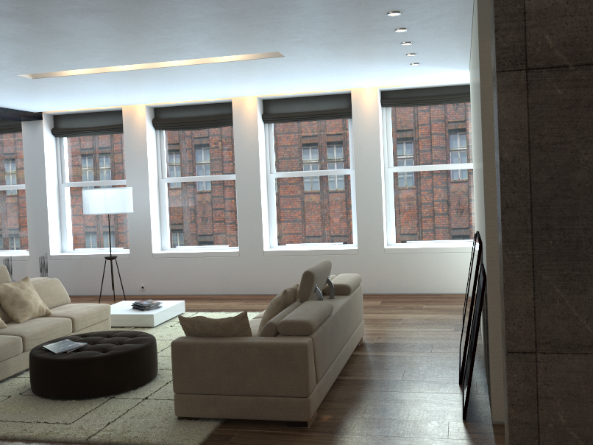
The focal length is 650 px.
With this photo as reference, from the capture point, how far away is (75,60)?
654cm

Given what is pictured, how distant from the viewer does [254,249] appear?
32.8 feet

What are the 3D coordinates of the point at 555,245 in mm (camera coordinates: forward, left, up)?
(2284, -917, -82)

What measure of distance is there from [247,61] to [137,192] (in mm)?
4184

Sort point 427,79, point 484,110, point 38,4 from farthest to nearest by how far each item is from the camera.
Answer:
point 427,79 > point 38,4 > point 484,110

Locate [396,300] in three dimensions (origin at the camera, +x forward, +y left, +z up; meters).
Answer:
(8.99, -1.38, -1.08)

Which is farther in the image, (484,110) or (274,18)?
(274,18)

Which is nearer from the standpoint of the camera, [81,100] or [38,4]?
[38,4]

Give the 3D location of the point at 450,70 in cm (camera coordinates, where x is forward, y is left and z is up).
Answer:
(803, -192, 189)

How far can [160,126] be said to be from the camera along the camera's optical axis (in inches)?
413

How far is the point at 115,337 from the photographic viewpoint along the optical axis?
5.94 meters

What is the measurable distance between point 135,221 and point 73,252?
147 centimetres

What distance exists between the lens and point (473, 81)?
20.2 ft

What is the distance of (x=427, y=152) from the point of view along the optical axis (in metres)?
9.62

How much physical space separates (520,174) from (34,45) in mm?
4925

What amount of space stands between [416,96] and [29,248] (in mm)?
6763

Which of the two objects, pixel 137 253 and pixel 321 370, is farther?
pixel 137 253

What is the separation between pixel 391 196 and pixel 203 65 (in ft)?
12.6

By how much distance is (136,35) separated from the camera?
5.61 m

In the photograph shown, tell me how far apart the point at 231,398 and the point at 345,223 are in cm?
563

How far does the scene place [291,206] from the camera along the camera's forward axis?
33.3 ft

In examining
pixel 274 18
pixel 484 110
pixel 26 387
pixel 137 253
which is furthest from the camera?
pixel 137 253

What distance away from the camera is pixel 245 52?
21.3ft
